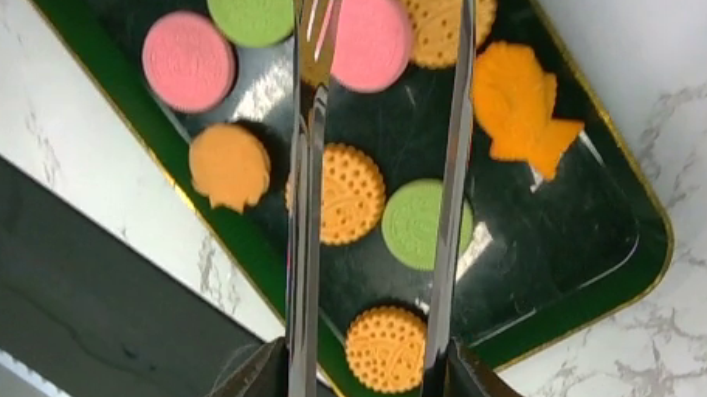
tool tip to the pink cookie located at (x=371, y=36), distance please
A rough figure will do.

16 cm away.

